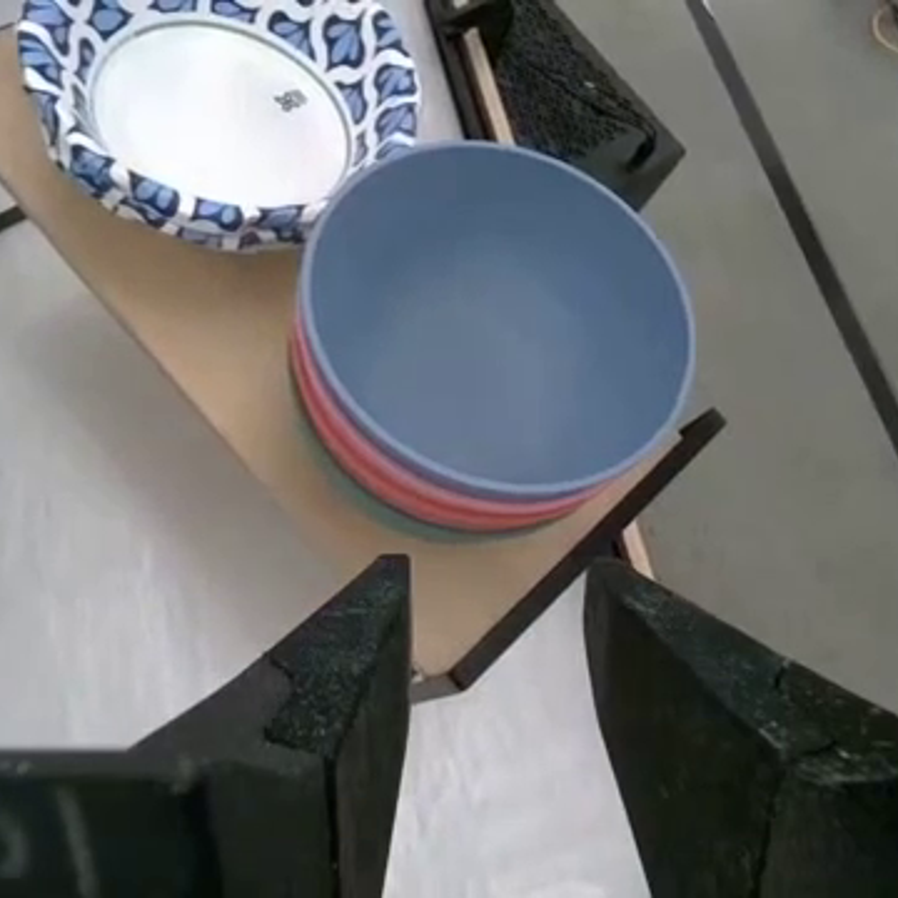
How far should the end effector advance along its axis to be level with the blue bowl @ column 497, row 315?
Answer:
25 cm
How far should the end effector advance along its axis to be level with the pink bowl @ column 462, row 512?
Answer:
17 cm
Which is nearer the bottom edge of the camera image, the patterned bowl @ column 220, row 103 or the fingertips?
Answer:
The fingertips
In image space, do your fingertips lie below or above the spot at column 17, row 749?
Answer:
Above
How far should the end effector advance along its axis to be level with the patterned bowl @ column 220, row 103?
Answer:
36 cm
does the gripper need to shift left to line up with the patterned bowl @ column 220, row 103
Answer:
Yes
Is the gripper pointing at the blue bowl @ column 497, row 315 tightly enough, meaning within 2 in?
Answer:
Yes
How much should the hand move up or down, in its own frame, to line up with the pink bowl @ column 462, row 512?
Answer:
Down 7 cm
